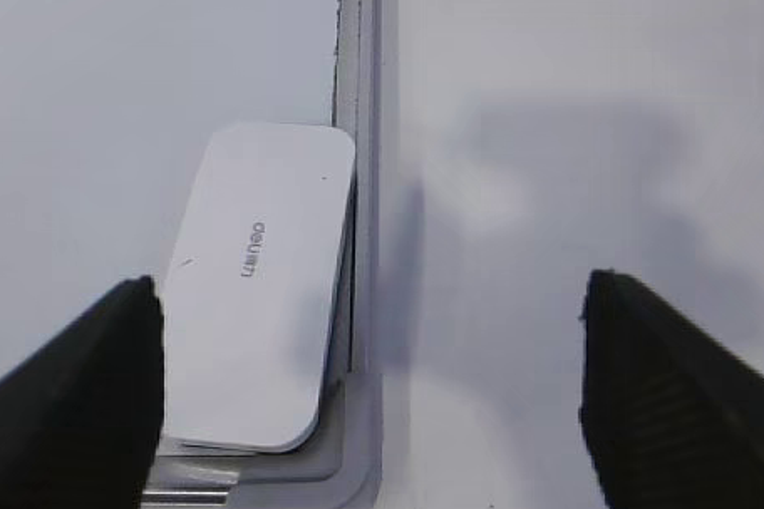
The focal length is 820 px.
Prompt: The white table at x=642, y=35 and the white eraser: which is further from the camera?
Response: The white table.

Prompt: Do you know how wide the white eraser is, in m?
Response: Approx. 0.063 m.

